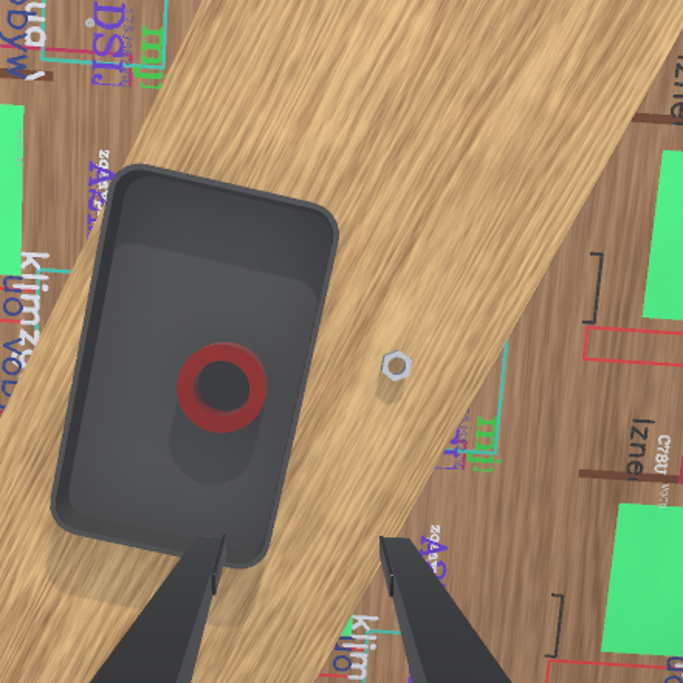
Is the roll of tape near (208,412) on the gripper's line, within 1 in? No.
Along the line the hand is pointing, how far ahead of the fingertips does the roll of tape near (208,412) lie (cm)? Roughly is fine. Roughly 23 cm.
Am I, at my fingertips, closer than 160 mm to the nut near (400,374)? No.
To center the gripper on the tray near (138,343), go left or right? Left.
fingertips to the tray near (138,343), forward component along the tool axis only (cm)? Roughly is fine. Roughly 24 cm.
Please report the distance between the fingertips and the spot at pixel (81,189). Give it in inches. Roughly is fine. Roughly 12 in.
